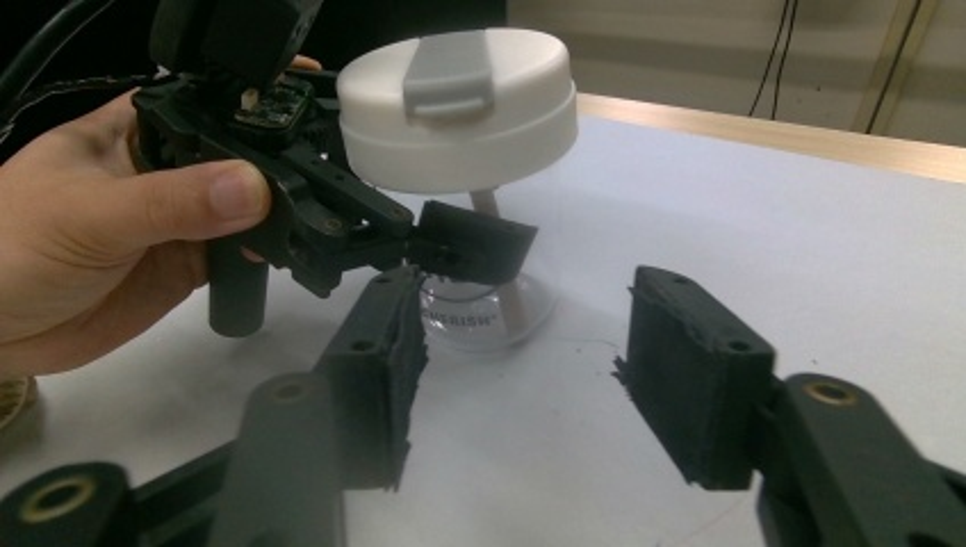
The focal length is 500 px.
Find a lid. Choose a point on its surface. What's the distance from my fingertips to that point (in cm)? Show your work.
Where the fingertips would meet: at (521, 302), depth ≈ 11.2 cm
Lid: at (456, 119), depth ≈ 13.9 cm
Forward = object depth - fingertip depth = 13.9 - 11.2 = 2.7 cm
Right of the fingertips ≈ -1.6 cm
Down from the fingertips ≈ -5.0 cm
Distance = sqrt(forward^2 + right^2 + down^2) = sqrt(2.7^2 + (-1.6)^2 + (-5.0)^2) = 5.9 cm
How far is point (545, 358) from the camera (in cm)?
20.8
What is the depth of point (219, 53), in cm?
14.1
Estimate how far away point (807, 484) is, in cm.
5.7
